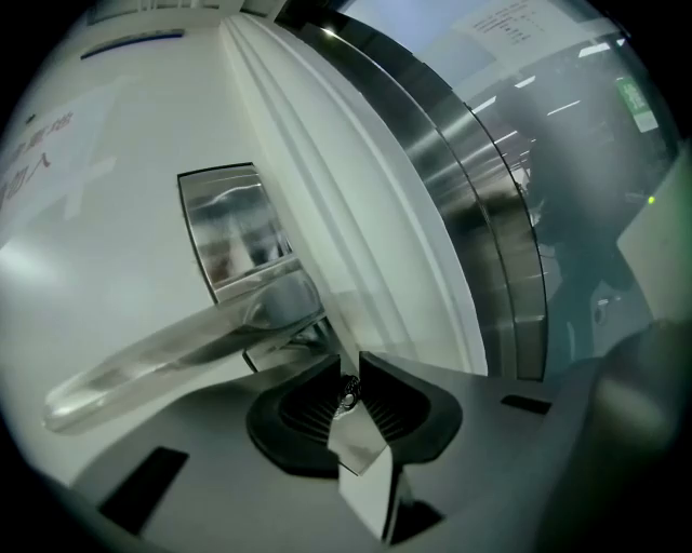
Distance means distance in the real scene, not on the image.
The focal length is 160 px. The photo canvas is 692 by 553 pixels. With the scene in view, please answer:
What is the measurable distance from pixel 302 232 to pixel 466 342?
0.751 ft

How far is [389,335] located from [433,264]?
87 millimetres

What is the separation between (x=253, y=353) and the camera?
84mm

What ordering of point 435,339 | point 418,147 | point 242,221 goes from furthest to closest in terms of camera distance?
point 418,147
point 435,339
point 242,221

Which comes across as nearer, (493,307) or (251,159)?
(251,159)

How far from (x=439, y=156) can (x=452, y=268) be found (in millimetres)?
226

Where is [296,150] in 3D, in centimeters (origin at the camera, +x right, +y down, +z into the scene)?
(-4.4, -10.8, 11.8)

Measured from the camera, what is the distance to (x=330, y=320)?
12.9 centimetres

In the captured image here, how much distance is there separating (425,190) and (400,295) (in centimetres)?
26.7

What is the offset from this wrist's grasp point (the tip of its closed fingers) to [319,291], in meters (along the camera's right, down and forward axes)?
(-0.031, -0.040, 0.021)

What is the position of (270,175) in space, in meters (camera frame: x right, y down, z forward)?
(-0.069, -0.090, 0.126)

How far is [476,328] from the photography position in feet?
0.988

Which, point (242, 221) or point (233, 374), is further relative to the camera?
point (242, 221)

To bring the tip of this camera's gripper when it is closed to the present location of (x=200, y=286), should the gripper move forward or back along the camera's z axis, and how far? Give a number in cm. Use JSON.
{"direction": "back", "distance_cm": 2.5}

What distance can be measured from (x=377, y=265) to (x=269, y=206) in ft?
0.329

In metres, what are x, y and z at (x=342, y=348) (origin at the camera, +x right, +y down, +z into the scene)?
(-0.004, 0.059, 0.126)

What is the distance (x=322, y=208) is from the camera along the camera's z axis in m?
0.121

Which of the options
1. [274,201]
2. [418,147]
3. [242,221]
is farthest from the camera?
[418,147]

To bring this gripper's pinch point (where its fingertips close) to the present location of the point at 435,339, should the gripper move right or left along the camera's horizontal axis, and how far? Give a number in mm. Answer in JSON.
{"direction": "right", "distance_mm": 82}

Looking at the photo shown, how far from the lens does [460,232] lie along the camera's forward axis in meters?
0.290

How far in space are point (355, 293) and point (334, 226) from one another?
5.4 centimetres

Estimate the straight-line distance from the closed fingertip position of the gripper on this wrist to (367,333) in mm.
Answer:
23

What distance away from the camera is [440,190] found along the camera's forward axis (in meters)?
0.284

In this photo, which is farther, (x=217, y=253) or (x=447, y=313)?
(x=447, y=313)

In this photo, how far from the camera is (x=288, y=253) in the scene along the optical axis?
0.396 feet

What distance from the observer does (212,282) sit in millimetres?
86

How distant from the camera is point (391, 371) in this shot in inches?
2.91
